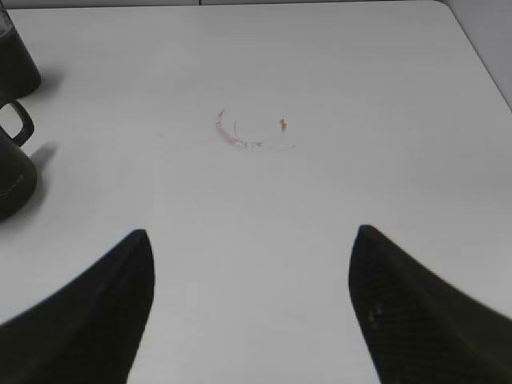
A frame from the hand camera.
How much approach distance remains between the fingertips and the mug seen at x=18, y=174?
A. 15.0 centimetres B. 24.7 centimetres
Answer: B
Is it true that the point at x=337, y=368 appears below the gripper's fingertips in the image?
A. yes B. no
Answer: A
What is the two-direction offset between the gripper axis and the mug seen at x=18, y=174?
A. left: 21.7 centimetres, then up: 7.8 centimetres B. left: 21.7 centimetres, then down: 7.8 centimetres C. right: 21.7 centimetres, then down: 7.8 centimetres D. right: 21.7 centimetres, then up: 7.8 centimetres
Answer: B
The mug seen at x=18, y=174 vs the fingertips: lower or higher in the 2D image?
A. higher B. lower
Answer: A
